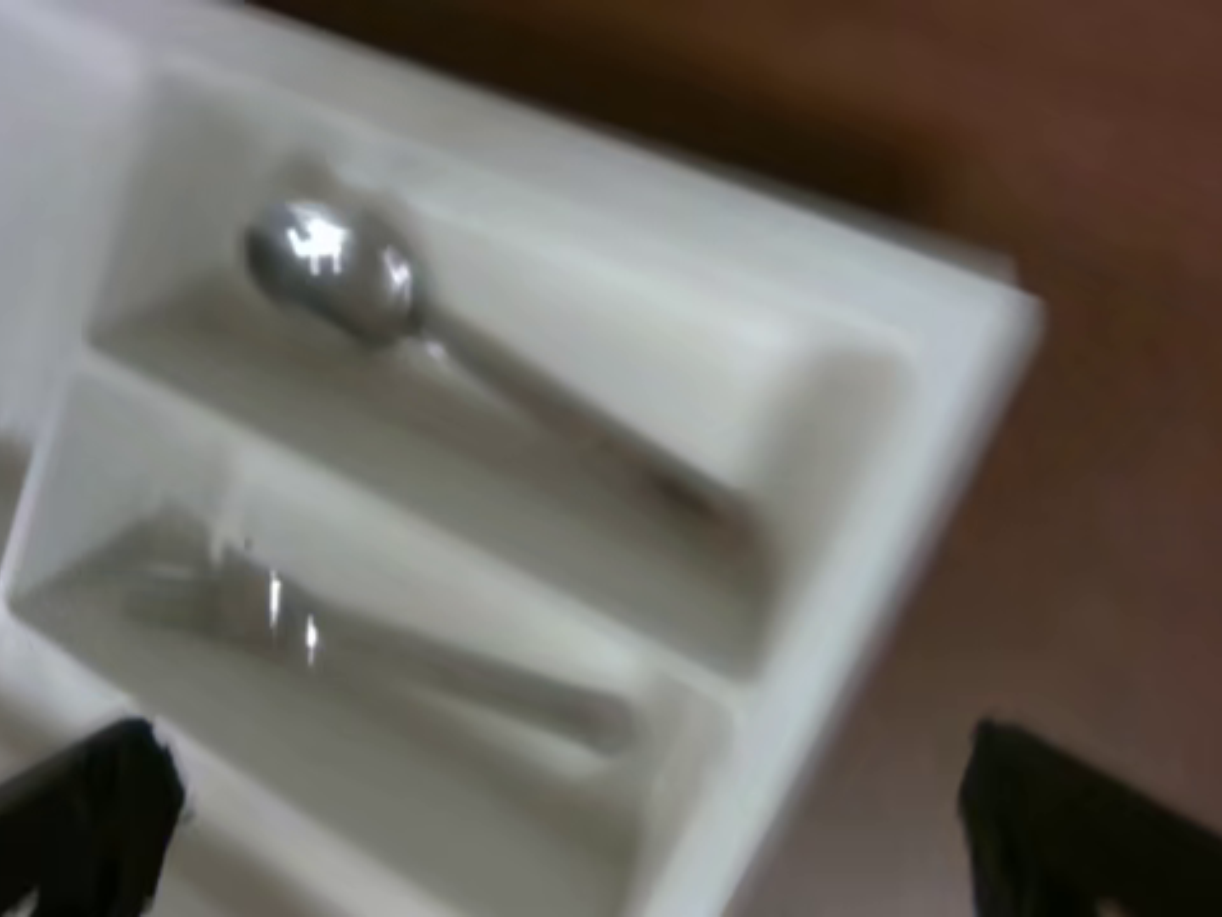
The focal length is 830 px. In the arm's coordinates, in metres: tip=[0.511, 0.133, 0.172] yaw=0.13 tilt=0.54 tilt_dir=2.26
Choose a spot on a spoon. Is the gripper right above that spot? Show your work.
Spoon: at (329, 263)
Where the gripper would land: (728, 584)
Offset right in the picture ≈ -0.140 m
Offset up in the picture ≈ 0.107 m
Picture right, in the arm's axes = (cos(yaw), sin(yaw)) = (cos(0.13), sin(0.13)) = (0.992, 0.130)
Picture up, in the arm's axes = (-sin(yaw), cos(yaw)) = (-0.130, 0.992)
Move = offset right * picture right + offset up * picture up = -0.140 * (0.992, 0.130) + 0.107 * (-0.130, 0.992) = (-0.153, 0.088) m
New position = tip + move = (0.511, 0.133) + (-0.153, 0.088) = (0.358, 0.221) m
Length of the move = sqrt((-0.153)^2 + 0.088^2) = 0.177 m
Lined up (within 0.02 m)? 0.177 >= 0.02, so no
